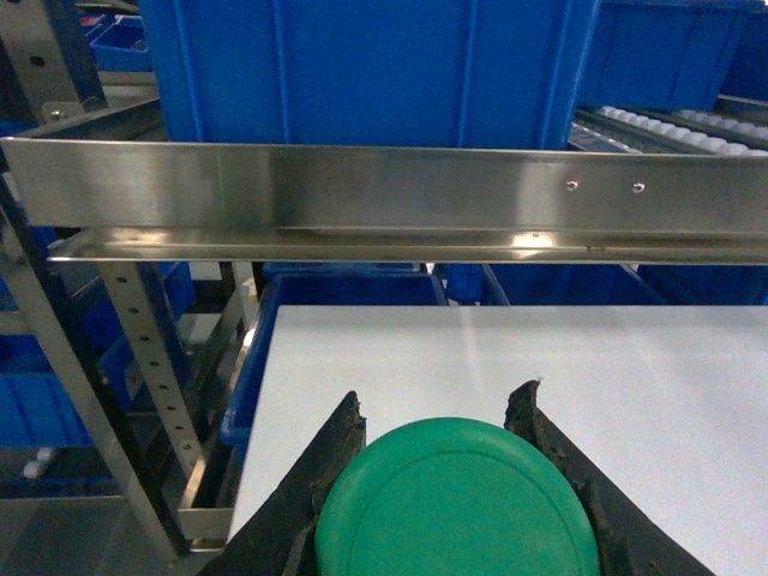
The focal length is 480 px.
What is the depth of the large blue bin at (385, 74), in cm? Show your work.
Actual size ≈ 32.4 cm
Opposite edges: (157, 74), (581, 74)
Apparent size = 581 − 157 = 424 px
Depth = focal length × actual size ÷ apparent size = 480 × 32.4 ÷ 424 = 36.7 cm
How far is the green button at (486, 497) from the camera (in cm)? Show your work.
Actual size ≈ 3.5 cm
Opposite edges: (329, 497), (576, 497)
Apparent size = 576 − 329 = 247 px
Depth = focal length × actual size ÷ apparent size = 480 × 3.5 ÷ 247 = 6.8 cm
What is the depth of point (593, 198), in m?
0.419
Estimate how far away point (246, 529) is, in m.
0.063
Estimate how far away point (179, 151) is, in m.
0.365
